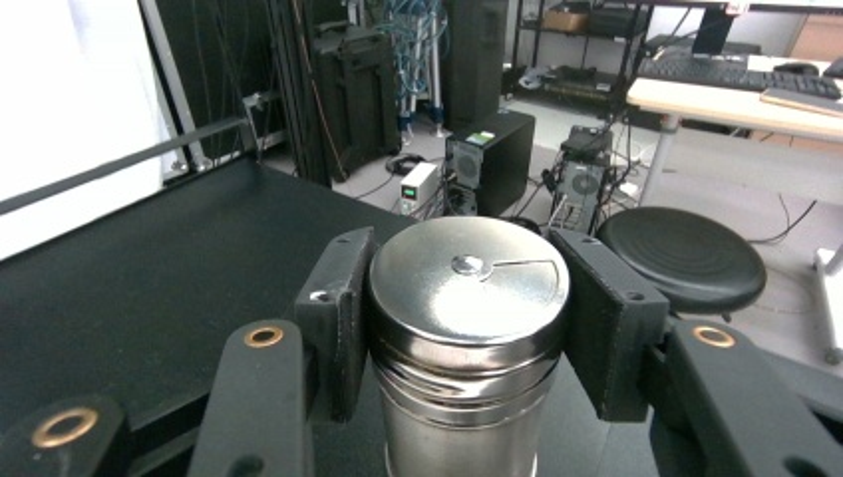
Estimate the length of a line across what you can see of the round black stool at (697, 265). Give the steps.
True span ≈ 30.1 cm
Endpoints: (638, 207), (740, 307)
Span in pixels = √((740 − 638)² + (307 − 207)²) = 143 px
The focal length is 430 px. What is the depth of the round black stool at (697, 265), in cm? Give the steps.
Distance = focal length × true span / span in pixels = 430 × 30.1 / 143 = 90.5 cm
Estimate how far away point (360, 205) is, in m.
0.287
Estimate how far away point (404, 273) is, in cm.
8.0
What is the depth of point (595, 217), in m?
1.495
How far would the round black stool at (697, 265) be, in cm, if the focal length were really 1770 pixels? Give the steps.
Distance = focal length × true span / span in pixels = 1770 × 30.1 / 143 = 372.6 cm
